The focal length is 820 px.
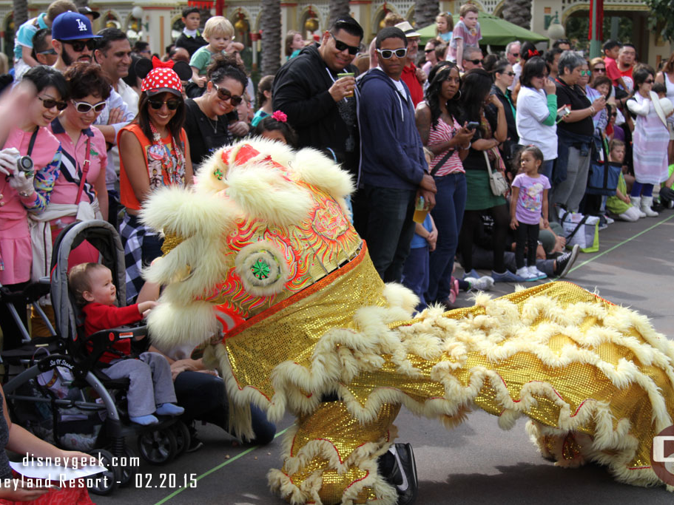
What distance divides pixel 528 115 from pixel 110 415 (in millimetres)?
6407

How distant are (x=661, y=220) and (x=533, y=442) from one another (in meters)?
7.68

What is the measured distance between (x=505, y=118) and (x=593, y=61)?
4640 mm

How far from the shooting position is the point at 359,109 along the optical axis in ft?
19.5

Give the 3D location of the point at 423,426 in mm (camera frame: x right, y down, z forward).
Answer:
(505, 1018, 4755)

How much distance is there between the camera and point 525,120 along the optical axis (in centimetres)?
895

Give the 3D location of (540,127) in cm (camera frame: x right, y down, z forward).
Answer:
(223, -137, 893)

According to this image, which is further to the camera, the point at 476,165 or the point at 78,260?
the point at 476,165

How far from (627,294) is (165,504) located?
17.5ft

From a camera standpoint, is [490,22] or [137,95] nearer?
[137,95]

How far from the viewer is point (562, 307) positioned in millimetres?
4126

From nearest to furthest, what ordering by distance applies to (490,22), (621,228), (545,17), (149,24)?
1. (621,228)
2. (490,22)
3. (545,17)
4. (149,24)

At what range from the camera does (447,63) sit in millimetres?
6916

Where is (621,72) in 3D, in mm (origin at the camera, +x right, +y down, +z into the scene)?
(4587, -2914, 13145)

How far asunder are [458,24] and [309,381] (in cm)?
776

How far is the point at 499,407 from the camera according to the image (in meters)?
3.60

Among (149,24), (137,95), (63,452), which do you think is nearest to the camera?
(63,452)

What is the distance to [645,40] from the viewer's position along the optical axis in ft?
102

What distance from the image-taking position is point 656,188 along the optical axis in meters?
13.5

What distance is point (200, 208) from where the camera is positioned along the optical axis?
370 cm

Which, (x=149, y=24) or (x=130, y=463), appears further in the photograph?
(x=149, y=24)

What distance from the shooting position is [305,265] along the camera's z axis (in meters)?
3.85

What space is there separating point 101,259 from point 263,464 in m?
1.43
